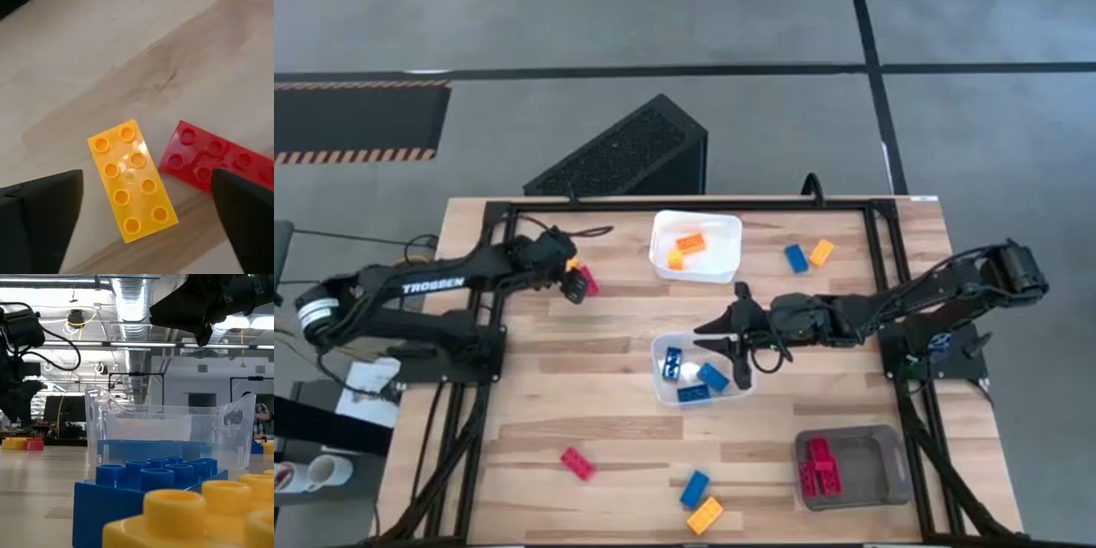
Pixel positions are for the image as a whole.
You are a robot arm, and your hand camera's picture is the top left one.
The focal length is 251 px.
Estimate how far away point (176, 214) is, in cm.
15.6
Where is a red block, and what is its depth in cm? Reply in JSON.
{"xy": [223, 156], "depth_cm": 14.1}
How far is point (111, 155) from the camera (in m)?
0.150
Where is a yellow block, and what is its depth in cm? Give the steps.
Location: (132, 180)
Endpoints: (108, 129), (152, 233)
Size in the image = sqrt((152 - 108)^2 + (233 - 129)^2) = 113 px
True size: about 6.6 cm
Distance from the camera = focal length * true size / size in the image = 251 * 6.6 / 113 = 14.7 cm
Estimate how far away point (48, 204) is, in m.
0.073
